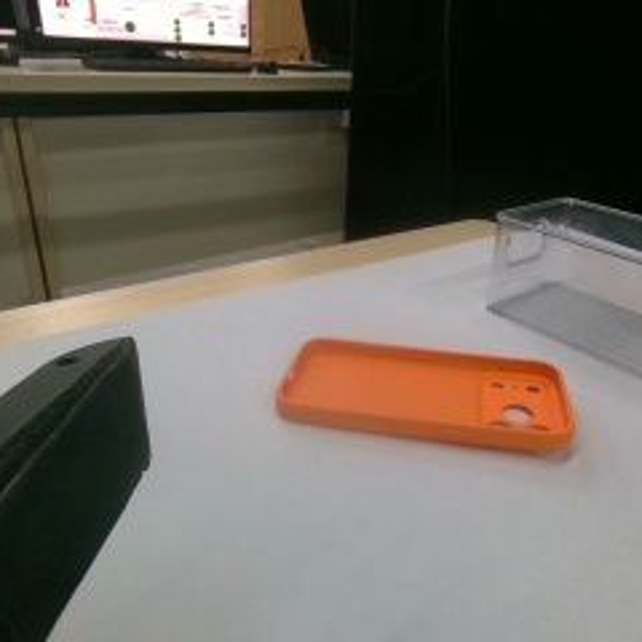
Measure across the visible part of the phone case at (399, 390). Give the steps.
Physical size ≈ 15.5 cm
Edge pixels: (283, 378), (571, 410)
Size in pixels = sqrt((571 - 283)^2 + (410 - 378)^2) = 290 px
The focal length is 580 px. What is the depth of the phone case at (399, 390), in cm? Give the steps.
Depth = focal length * physical size / size in pixels = 580 * 15.5 / 290 = 31.0 cm
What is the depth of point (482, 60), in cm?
129.2
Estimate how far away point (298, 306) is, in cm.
41.3
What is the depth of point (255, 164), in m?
1.635
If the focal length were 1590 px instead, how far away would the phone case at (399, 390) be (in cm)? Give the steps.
Depth = focal length * physical size / size in pixels = 1590 * 15.5 / 290 = 85.0 cm
